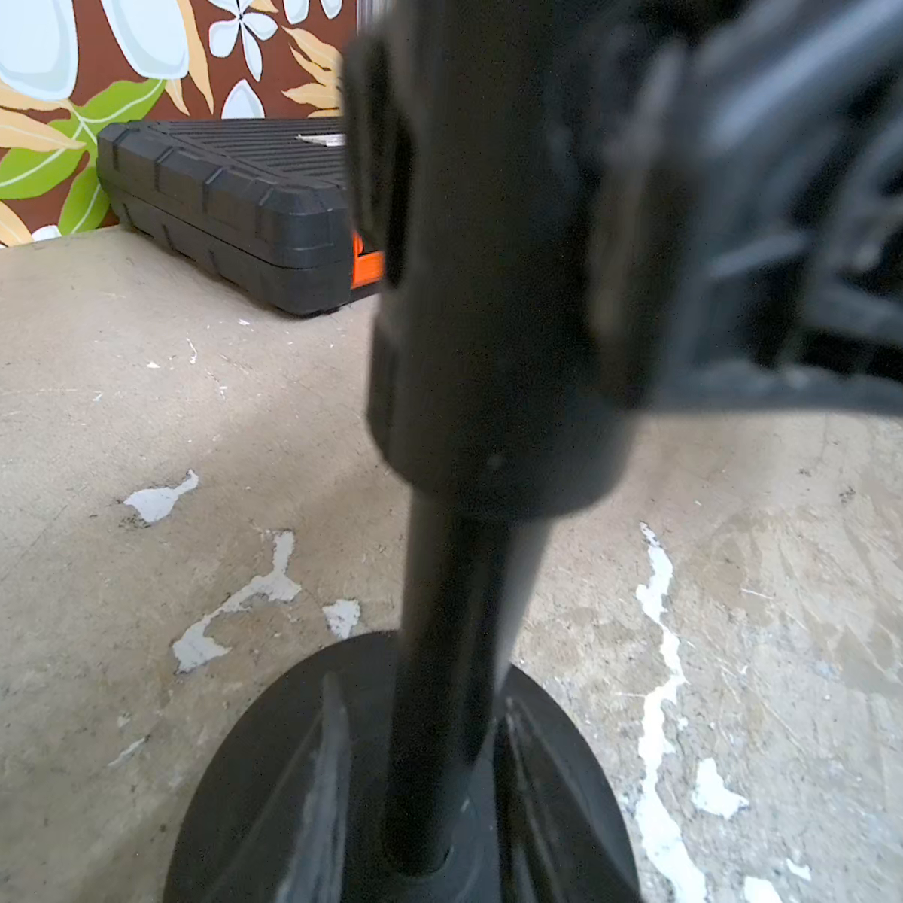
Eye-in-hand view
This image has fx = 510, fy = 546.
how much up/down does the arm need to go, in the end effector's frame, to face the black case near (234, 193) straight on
up by 3.0 inches
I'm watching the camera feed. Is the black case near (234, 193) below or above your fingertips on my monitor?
above
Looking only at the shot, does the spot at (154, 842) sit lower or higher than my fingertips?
lower
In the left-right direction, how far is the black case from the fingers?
left by 5.0 inches
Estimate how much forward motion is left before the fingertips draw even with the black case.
12.0 inches
